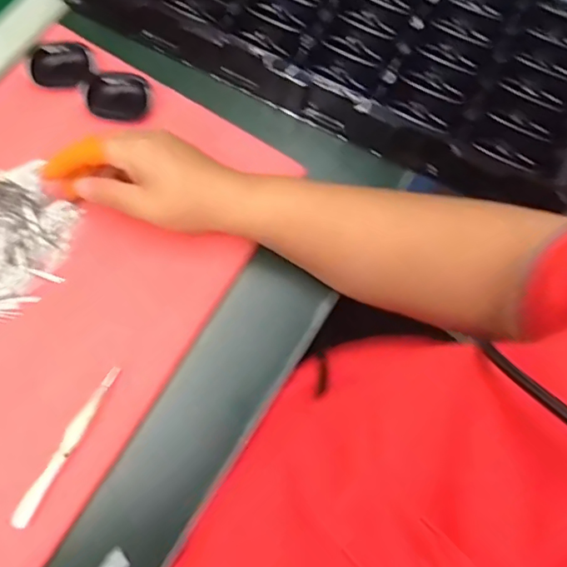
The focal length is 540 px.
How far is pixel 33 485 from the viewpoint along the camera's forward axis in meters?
0.355

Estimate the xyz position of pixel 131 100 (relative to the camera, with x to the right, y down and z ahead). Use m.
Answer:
(-0.125, -0.150, 0.418)

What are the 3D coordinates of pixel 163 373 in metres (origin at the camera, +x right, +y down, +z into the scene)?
(-0.088, 0.064, 0.400)

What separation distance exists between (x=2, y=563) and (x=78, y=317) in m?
0.156

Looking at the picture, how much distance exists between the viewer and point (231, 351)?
16.39 inches

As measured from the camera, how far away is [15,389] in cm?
36.8

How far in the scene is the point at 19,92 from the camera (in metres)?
0.411

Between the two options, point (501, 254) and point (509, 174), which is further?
point (509, 174)

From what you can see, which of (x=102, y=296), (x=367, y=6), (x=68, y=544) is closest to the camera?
(x=68, y=544)

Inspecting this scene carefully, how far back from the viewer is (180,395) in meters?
0.402

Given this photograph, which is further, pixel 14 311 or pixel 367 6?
pixel 367 6

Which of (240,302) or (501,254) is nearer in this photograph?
(501,254)

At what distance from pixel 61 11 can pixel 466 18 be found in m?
0.362

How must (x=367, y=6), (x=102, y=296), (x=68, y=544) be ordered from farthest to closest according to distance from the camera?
(x=367, y=6)
(x=102, y=296)
(x=68, y=544)

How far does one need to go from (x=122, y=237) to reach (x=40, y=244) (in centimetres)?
6.2

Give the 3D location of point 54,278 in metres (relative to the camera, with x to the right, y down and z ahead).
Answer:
(-0.171, -0.003, 0.390)

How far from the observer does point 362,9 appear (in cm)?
45.4

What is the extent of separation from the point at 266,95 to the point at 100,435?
0.967 feet

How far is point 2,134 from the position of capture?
40.8 centimetres

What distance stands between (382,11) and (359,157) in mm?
130

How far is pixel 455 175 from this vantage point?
0.457m

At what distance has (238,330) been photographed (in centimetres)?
41.8

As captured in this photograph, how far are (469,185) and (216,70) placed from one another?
23.2 cm
